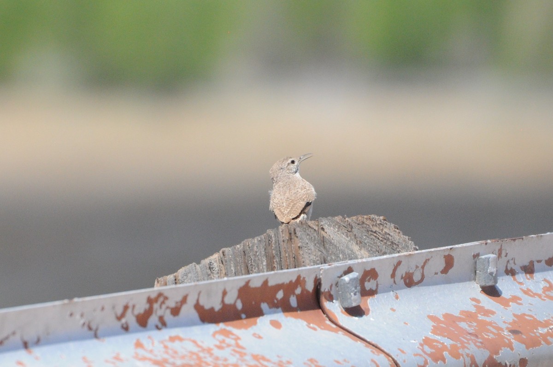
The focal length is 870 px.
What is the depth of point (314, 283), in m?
0.966
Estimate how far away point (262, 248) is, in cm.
123.2
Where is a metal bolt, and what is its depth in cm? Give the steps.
Position in the image: (349, 290)
Endpoints: (349, 308), (350, 272)
Size in the image = √((350 − 349)² + (308 − 272)²) = 36 px
Real size ≈ 4.0 cm
Depth = focal length × real size ÷ size in the image = 870 × 4.0 ÷ 36 = 96.7 cm
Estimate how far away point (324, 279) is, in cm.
97.2
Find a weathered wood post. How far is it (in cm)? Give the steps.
Position in the image: (298, 248)
Endpoints: (157, 279), (398, 230)
Size in the image = √((398 − 157)² + (279 − 230)²) = 246 px
Real size ≈ 34.8 cm
Depth = focal length × real size ÷ size in the image = 870 × 34.8 ÷ 246 = 123.1 cm
